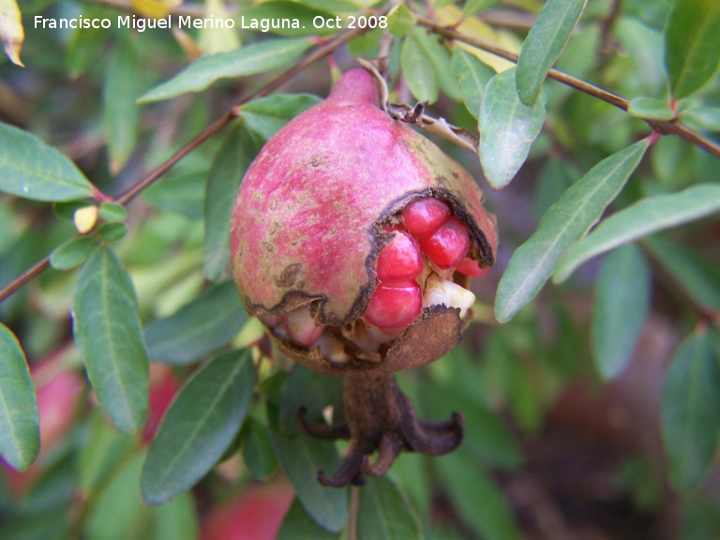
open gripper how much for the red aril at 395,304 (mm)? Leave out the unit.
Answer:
8
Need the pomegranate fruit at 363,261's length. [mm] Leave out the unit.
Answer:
68
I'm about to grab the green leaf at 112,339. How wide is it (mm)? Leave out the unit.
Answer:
12
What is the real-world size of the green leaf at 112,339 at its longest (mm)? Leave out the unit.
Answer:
36
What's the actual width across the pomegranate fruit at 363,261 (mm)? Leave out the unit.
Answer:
46
